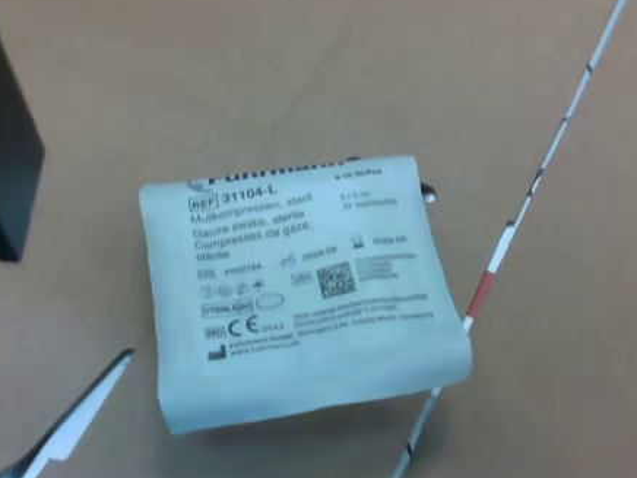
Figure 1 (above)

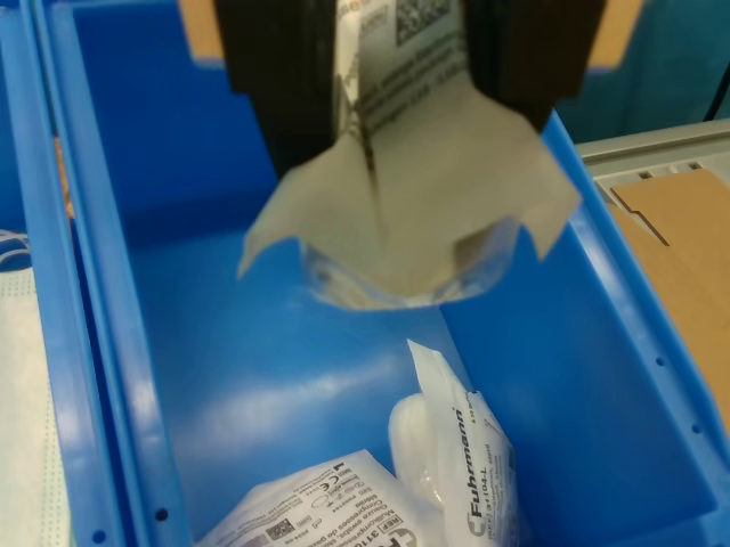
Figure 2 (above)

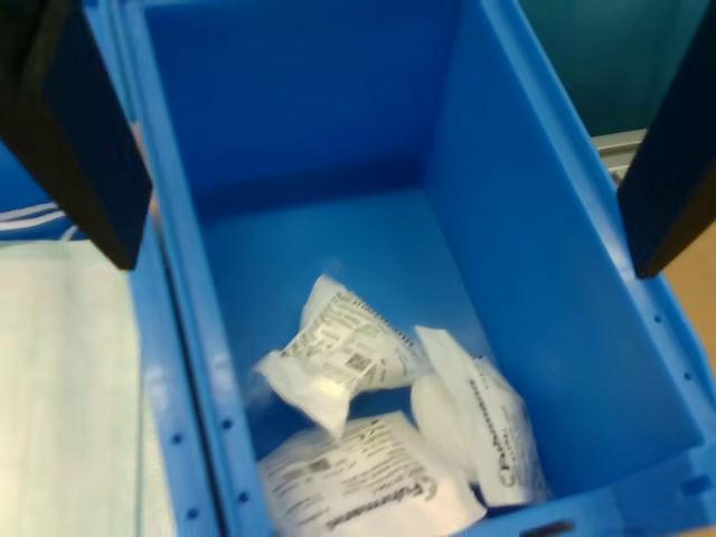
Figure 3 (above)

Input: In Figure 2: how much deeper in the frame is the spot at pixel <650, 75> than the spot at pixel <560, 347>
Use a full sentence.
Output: The spot at pixel <650, 75> is more remote from the camera than the spot at pixel <560, 347> by 14.0 inches.
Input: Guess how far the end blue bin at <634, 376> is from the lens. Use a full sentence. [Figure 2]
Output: The z-distance from the camera to the end blue bin at <634, 376> is 8.1 inches.
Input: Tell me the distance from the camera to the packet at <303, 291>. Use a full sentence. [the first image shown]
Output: The camera is separated from the packet at <303, 291> by 8.4 inches.
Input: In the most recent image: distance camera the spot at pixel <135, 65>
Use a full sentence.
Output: The scene depth at the spot at pixel <135, 65> is 9.4 inches.
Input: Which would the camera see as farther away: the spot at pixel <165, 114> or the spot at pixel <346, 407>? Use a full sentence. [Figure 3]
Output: Of the spot at pixel <165, 114> and the spot at pixel <346, 407>, the camera is farther from the spot at pixel <346, 407>.
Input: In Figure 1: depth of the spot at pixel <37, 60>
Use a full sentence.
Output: The spot at pixel <37, 60> lies at roughly 11.1 inches from the camera.
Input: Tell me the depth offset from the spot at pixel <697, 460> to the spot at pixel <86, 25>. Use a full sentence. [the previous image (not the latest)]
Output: Relative to the camera, the spot at pixel <86, 25> is deeper than the spot at pixel <697, 460> by 1.6 inches.
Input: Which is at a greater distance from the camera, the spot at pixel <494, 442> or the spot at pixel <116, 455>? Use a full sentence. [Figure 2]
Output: Of the spot at pixel <494, 442> and the spot at pixel <116, 455>, the one sitting further away is the spot at pixel <494, 442>.
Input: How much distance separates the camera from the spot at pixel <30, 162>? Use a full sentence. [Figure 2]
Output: Relative to the camera, the spot at pixel <30, 162> sits at a depth of 7.6 inches.
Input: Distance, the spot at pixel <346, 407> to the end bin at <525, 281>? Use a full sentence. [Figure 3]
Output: The straight-line distance between the spot at pixel <346, 407> and the end bin at <525, 281> is 3.6 inches.
